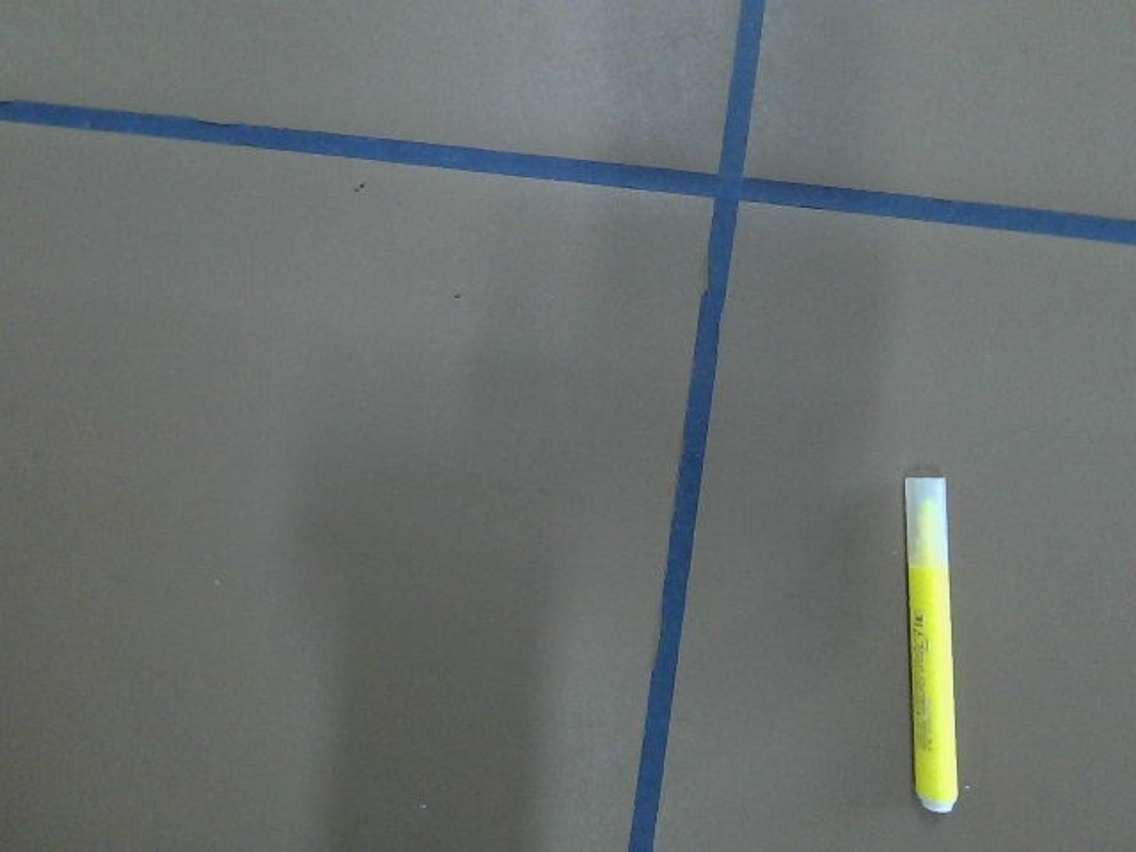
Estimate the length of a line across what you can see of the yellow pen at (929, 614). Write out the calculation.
Physical span ≈ 13.5 cm
Opposite edges: (924, 477), (937, 811)
Span in pixels = √((937 - 924)² + (811 - 477)²) = 334 px
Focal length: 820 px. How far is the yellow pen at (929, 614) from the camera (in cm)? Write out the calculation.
Depth = focal length · physical span / span in pixels = 820 · 13.5 / 334 = 33.1 cm
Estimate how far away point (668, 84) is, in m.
0.356
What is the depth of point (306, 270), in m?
0.363
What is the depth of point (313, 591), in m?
0.357
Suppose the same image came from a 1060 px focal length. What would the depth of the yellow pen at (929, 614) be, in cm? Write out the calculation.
Depth = focal length · physical span / span in pixels = 1060 · 13.5 / 334 = 42.8 cm
